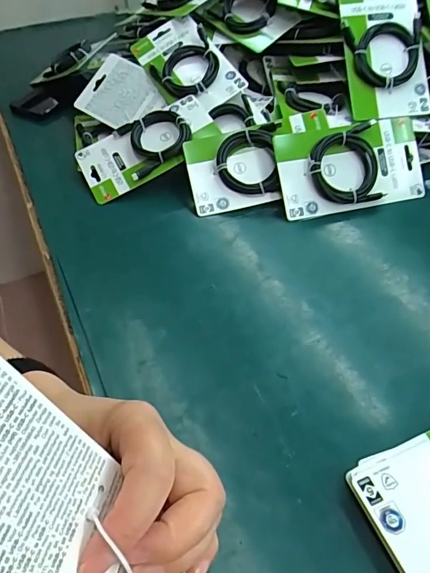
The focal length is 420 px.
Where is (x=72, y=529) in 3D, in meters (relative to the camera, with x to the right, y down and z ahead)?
(-0.053, 0.091, 0.157)

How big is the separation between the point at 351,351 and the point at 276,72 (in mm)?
460

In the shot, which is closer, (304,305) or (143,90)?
(304,305)

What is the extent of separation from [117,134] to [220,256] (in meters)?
0.245

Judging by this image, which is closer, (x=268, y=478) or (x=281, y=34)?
(x=268, y=478)

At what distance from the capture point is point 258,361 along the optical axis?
0.366m

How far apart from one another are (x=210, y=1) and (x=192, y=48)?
96mm

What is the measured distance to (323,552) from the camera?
0.904 ft

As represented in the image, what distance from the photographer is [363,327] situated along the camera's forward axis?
392 millimetres

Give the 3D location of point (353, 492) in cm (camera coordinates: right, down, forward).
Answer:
(9.6, 14.3, 29.3)

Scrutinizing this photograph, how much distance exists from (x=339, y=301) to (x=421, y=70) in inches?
13.61

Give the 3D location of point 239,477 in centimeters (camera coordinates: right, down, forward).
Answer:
(1.8, 13.8, 30.5)

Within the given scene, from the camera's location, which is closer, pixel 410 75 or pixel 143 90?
pixel 410 75

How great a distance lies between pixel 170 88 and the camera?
0.599 meters

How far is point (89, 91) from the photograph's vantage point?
619mm

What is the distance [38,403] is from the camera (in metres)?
0.154

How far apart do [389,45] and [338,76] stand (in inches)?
2.72

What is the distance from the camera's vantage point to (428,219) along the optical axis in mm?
504

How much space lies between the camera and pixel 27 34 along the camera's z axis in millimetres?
926

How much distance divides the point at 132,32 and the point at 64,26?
1.186ft

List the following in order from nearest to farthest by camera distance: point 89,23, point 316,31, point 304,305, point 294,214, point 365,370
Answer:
1. point 365,370
2. point 304,305
3. point 294,214
4. point 316,31
5. point 89,23

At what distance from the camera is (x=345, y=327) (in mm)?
393

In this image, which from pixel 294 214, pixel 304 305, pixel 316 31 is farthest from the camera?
pixel 316 31
